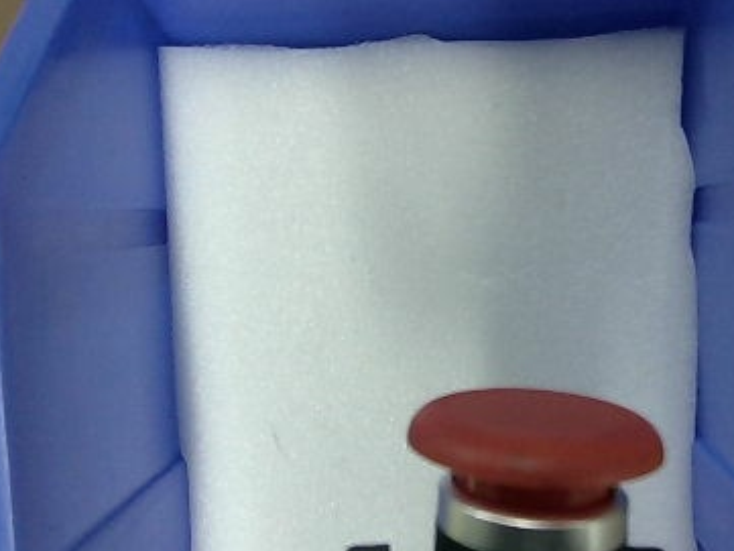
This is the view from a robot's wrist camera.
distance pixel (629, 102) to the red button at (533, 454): 20.1 cm
